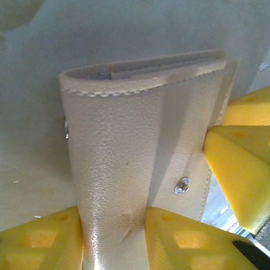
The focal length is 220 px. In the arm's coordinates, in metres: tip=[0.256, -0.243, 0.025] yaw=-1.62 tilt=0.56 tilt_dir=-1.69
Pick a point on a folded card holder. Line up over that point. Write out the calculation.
Folded card holder: at (128, 158)
Spot straight below the gripper: (115, 217)
Error right in the picture ≈ -0.001 m
Error up in the picture ≈ 0.035 m
Picture right, in the arm's axes = (cos(yaw), sin(yaw)) = (cos(-1.62), sin(-1.62)) = (-0.049, -0.999)
Picture up, in the arm's axes = (-sin(yaw), cos(yaw)) = (0.999, -0.049)
Move = error right × picture right + error up × picture up = -0.001 × (-0.049, -0.999) + 0.035 × (0.999, -0.049) = (0.035, -0.001) m
New position = tip + move = (0.256, -0.243) + (0.035, -0.001) = (0.291, -0.244) m
Length of the move = √(0.035² + (-0.001)²) = 0.035 m
Lined up before moving (within 0.02 m)? 0.035 ≥ 0.02, so no
